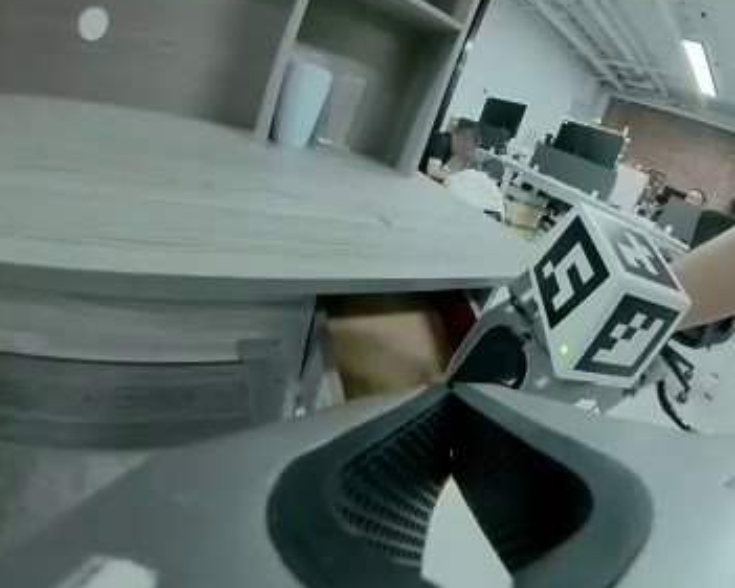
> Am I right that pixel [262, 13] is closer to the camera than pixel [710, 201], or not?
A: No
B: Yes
B: Yes
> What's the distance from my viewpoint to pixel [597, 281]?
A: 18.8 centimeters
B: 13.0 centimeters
B: 13.0 centimeters
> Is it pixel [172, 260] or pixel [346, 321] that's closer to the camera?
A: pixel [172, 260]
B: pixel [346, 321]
A: pixel [172, 260]
